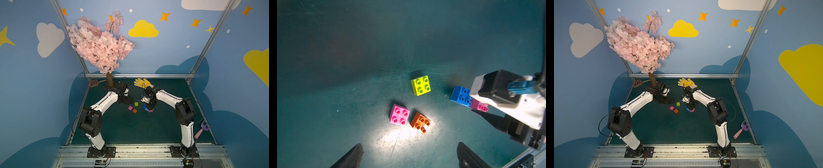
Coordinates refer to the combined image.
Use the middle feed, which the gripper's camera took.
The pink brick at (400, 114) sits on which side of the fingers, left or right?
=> left
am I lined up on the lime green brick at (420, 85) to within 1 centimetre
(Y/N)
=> N
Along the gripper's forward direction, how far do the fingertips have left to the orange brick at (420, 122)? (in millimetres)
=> 81 millimetres
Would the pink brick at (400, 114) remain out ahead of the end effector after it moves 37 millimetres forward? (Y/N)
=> Y
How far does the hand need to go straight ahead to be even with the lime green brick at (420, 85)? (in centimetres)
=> 10.6 centimetres
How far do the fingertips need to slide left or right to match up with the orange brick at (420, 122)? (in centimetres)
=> 2.0 centimetres to the right
